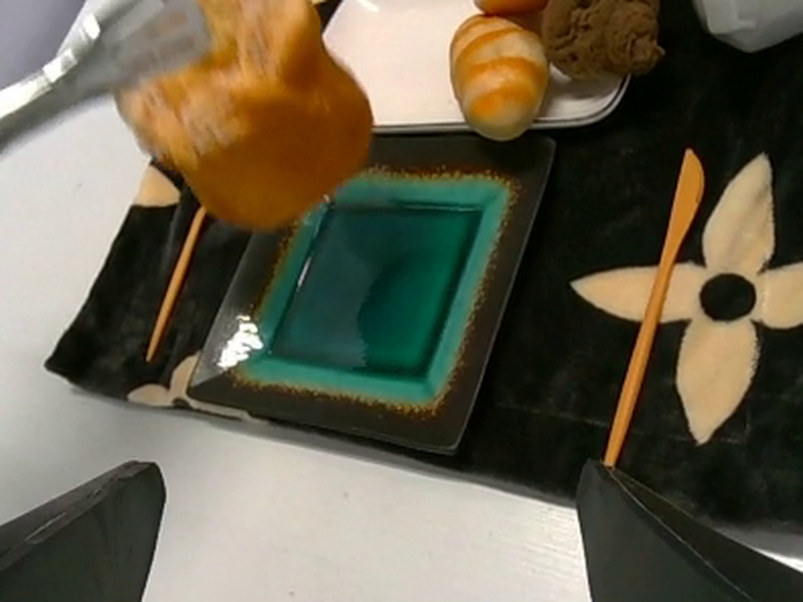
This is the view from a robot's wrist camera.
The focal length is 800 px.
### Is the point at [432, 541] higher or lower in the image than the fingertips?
Lower.

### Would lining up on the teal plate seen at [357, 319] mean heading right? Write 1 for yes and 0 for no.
0

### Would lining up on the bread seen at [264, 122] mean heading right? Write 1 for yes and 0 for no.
0

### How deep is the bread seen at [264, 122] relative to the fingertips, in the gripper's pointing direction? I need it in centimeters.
Approx. 25.3 cm.

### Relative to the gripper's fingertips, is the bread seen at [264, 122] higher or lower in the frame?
Higher.

